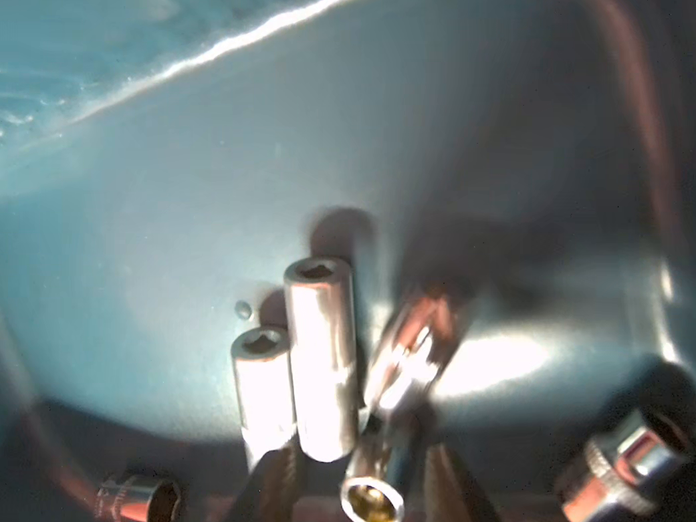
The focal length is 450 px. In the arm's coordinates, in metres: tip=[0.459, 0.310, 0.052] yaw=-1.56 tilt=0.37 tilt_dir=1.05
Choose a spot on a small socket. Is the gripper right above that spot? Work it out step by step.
Small socket: pixel (372, 496)
Where the gripper would land: (381, 412)
Gap right in the image ~ 0.001 m
Gap up in the image ~ -0.016 m
Image right, in the arm's axes = (cos(yaw), sin(yaw)) = (cos(-1.56), sin(-1.56)) = (0.011, -1.000)
Image up, in the arm's axes = (-sin(yaw), cos(yaw)) = (1.000, 0.011)
Move = gap right * image right + gap up * image up = 0.001 * (0.011, -1.000) + (-0.016) * (1.000, 0.011) = (-0.016, -0.001) m
Target = tip + move = (0.459, 0.310) + (-0.016, -0.001) = (0.443, 0.309) m
Length of the move = sqrt((-0.016)**2 + (-0.001)**2) = 0.016 m
Lined up (within 0.02 m)? 0.016 < 0.02, so yes
